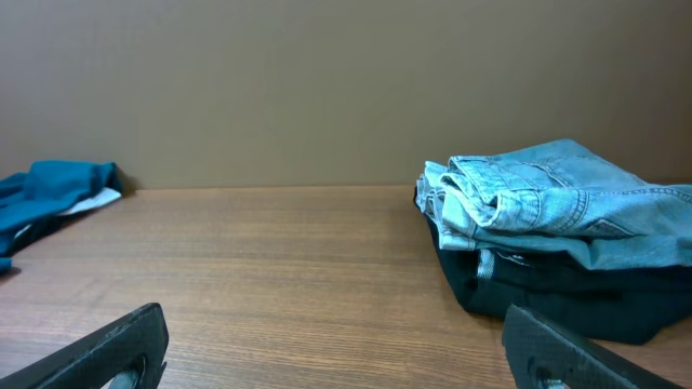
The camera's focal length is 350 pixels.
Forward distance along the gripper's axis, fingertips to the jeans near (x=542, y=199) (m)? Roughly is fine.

Around 0.22 meters.

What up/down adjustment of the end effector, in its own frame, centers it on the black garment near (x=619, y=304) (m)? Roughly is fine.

Down by 0.15 meters.

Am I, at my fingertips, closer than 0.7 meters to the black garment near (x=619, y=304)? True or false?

True.

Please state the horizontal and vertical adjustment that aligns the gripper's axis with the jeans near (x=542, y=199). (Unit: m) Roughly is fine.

Right by 0.18 meters; down by 0.07 meters.

